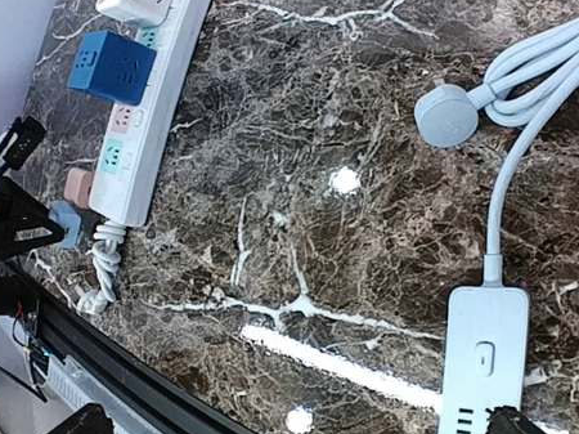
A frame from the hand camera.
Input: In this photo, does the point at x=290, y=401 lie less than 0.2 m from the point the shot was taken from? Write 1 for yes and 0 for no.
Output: 0
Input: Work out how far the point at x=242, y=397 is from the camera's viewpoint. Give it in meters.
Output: 0.331 m
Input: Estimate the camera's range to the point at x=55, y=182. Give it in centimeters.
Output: 57.0 cm
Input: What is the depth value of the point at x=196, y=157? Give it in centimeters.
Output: 39.2 cm
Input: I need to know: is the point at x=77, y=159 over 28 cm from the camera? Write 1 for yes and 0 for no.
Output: 1
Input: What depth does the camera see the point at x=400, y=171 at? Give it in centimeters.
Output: 27.6 cm
